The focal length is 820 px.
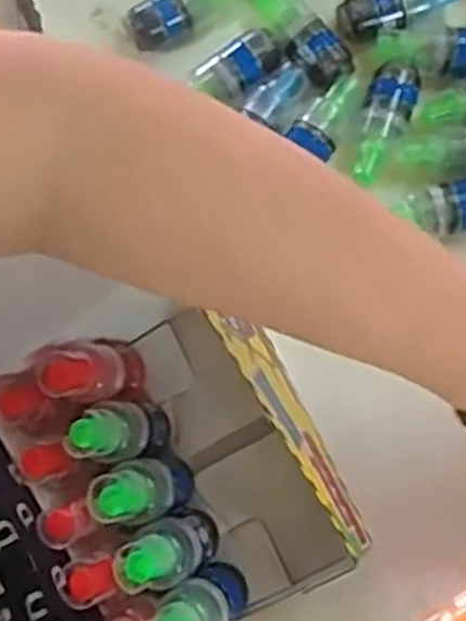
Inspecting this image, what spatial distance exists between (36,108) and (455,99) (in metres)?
0.306

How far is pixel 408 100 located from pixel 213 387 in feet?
0.676

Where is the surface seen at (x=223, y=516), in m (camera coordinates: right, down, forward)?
(-0.005, 0.111, 0.451)

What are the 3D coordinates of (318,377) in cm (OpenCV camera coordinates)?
(4.9, 3.8, 47.2)

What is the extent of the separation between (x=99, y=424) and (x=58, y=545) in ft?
0.198

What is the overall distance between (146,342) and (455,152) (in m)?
0.213

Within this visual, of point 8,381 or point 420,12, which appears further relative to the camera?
point 420,12

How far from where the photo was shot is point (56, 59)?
0.853 feet

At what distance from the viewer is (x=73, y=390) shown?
41.4 centimetres

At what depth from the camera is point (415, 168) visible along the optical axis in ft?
1.595

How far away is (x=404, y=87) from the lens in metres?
0.483

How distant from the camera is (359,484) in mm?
472

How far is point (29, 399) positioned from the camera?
425mm

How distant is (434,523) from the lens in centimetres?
46.8

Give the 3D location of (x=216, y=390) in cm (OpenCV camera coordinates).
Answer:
(-0.9, 4.5, 46.2)

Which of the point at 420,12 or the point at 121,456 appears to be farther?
the point at 420,12

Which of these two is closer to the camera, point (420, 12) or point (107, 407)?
point (107, 407)

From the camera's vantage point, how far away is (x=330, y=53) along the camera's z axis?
0.491m

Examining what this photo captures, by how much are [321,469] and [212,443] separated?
0.219 ft

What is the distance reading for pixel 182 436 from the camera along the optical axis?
18.18 inches

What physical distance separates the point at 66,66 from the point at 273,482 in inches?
10.25
